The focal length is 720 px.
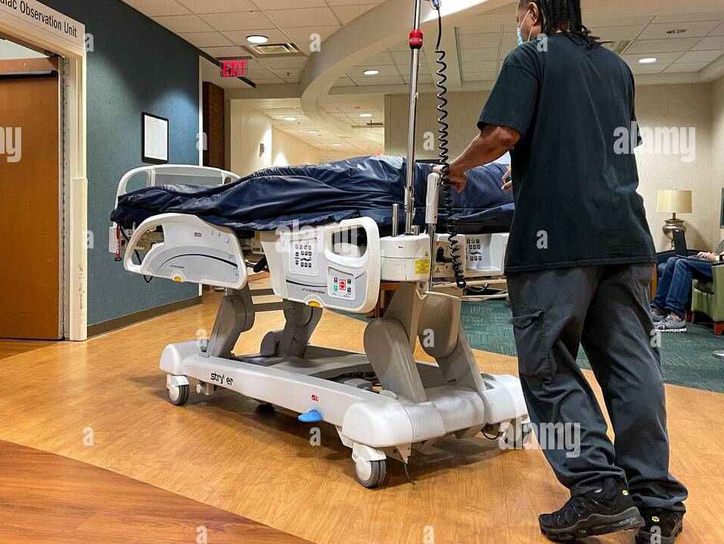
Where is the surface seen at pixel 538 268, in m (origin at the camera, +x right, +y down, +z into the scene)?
(0.46, -0.01, 1.93)

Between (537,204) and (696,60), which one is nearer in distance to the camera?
(537,204)

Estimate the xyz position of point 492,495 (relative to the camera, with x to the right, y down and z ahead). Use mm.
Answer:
(410, 703, 2295)

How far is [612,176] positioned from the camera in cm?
195

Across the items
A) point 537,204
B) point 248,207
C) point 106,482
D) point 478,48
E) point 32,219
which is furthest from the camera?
point 478,48

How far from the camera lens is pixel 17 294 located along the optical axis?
5.45 meters

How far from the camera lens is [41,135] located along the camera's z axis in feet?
17.8

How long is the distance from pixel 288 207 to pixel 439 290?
24.8 inches

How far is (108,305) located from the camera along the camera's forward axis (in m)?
5.92

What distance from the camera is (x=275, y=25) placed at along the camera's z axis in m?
7.16

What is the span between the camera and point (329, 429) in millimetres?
3093

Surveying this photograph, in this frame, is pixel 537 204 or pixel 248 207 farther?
pixel 248 207

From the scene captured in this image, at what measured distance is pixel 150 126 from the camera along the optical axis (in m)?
6.73

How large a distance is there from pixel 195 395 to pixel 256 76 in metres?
6.90

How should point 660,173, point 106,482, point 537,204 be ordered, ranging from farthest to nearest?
point 660,173
point 106,482
point 537,204

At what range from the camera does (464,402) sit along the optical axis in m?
2.55

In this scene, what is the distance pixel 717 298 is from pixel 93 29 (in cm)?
548

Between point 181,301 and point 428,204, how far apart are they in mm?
5785

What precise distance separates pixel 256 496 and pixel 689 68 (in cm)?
907

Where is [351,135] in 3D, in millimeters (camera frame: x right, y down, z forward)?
(-240, -2977, 15759)

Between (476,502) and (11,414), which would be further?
(11,414)

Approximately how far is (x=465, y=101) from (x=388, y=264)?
28.0 ft

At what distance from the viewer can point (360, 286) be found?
2.33 m
